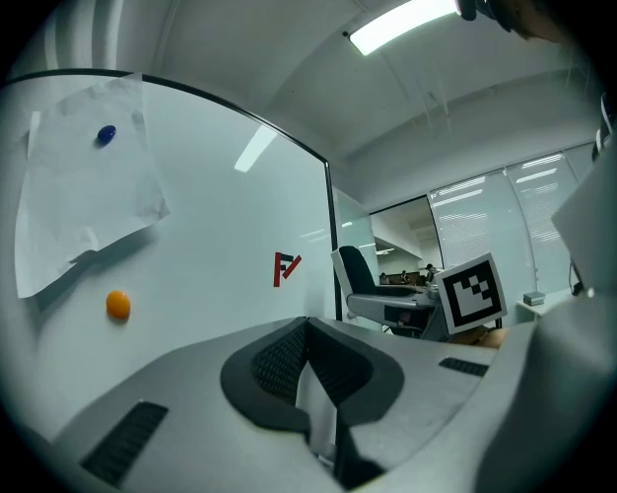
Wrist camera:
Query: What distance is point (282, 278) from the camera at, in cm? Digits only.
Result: 24
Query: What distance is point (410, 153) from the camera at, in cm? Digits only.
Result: 180
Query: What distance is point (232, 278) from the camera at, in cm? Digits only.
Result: 19
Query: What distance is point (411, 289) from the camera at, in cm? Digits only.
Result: 20
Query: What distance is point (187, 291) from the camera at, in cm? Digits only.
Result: 15
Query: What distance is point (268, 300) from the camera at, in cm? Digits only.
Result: 22
